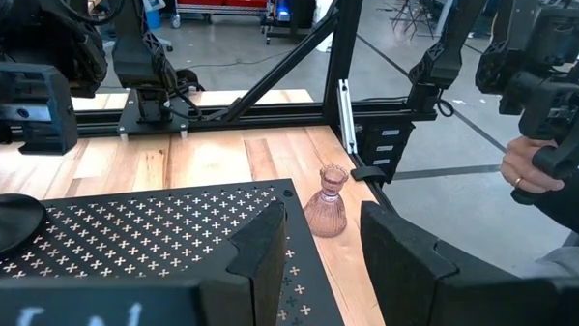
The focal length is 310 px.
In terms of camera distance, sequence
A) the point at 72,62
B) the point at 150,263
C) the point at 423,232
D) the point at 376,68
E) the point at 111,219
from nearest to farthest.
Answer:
the point at 423,232, the point at 150,263, the point at 111,219, the point at 72,62, the point at 376,68

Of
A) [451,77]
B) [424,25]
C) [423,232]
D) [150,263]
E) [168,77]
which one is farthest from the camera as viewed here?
[424,25]

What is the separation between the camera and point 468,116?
2620mm

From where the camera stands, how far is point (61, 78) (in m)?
0.196

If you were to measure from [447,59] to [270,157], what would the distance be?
0.428 meters

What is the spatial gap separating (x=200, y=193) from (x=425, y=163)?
1966 mm

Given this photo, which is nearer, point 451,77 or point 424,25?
point 451,77

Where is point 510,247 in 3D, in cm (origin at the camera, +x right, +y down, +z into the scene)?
(109.8, 41.7, 151.4)

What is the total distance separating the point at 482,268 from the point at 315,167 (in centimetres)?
50.9

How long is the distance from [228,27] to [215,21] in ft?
0.929

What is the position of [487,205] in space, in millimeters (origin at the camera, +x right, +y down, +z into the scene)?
(1126, 242, 1741)

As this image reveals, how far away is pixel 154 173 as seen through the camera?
518 millimetres

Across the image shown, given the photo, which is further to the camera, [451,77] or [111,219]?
[451,77]

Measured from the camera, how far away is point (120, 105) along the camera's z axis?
66.8cm

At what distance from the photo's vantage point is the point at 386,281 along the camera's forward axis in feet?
0.270

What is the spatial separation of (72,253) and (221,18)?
15.297ft

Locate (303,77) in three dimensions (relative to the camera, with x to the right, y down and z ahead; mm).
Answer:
(123, -768, 2829)

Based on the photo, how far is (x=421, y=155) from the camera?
6.846ft

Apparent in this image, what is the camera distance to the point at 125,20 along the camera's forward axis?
1.545ft

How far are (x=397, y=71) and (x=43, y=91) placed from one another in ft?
11.487

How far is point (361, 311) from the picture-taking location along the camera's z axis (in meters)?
0.362

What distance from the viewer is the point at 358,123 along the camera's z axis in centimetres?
71.0

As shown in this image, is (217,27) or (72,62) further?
(217,27)
